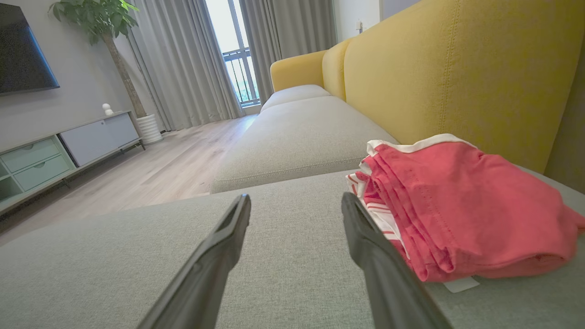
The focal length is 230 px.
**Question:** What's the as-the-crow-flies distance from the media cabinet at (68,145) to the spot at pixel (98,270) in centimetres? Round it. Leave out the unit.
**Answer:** 231

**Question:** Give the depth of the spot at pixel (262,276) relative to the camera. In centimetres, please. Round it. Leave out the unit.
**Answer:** 23

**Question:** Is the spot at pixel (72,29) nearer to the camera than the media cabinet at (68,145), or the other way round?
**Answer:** media cabinet at (68,145)

